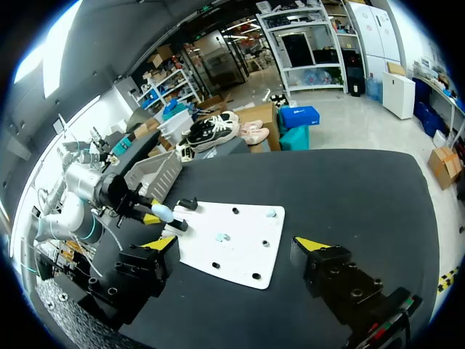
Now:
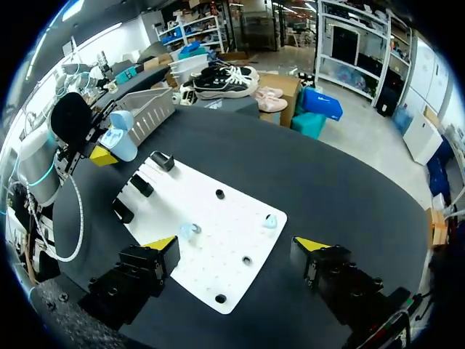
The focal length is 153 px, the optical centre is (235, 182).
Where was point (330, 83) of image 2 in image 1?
[302, 92]
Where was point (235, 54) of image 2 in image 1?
[211, 100]
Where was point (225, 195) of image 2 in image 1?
[239, 210]
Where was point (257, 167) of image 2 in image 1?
[255, 186]
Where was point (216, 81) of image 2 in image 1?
[205, 134]
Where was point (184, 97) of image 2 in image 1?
[183, 155]
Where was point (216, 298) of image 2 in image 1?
[253, 276]
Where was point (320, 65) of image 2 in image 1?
[286, 79]
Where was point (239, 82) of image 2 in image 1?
[223, 128]
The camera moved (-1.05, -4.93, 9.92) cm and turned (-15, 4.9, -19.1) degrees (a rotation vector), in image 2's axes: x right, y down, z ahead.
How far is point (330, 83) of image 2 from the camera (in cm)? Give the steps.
Match in image 1: (302, 92)
Lens distortion: too large to triangulate
Depth by eye ≈ 198.5 cm
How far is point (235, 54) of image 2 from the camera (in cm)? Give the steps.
Match in image 1: (211, 100)
Lens distortion: too large to triangulate
Depth by eye ≈ 188.1 cm
